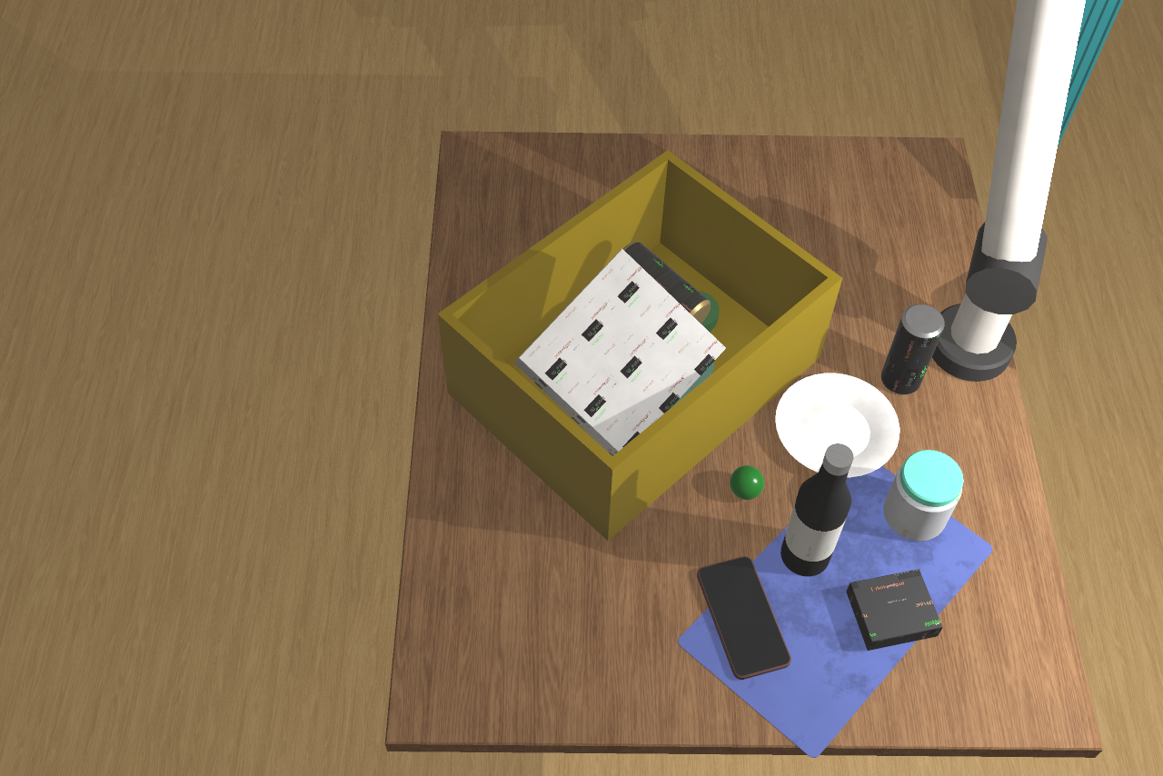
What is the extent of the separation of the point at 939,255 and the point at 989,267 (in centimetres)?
29.3

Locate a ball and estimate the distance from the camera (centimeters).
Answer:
(747, 482), 157.2 centimeters

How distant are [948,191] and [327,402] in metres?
1.457

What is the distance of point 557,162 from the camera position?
192.5 cm

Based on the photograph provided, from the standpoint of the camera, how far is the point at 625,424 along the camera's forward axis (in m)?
1.507

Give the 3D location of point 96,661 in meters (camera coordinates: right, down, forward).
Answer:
(-0.929, 0.525, 2.463)

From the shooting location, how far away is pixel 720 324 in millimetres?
1754

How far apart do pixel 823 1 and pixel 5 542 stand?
2.505 metres

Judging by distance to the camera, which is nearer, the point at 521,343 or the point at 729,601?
the point at 729,601

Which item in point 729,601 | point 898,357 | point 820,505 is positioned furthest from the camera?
point 898,357

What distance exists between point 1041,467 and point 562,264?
4.930ft

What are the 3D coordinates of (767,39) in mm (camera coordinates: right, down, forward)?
(504, -946, 3488)

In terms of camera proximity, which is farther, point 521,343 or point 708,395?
point 521,343

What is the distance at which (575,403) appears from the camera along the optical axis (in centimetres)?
150.1

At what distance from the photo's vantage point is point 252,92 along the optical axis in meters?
3.346

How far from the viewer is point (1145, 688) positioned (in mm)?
2463

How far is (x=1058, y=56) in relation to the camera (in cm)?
130.2

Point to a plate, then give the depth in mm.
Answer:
[837,420], 1667 mm

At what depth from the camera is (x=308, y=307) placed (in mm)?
2951
